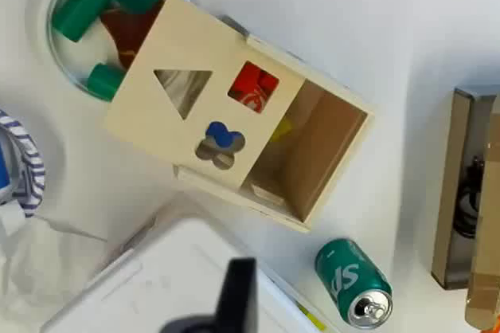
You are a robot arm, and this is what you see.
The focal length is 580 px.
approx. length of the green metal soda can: 4.8 inches
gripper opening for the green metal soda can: 2.4 inches
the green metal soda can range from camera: 25.8 inches
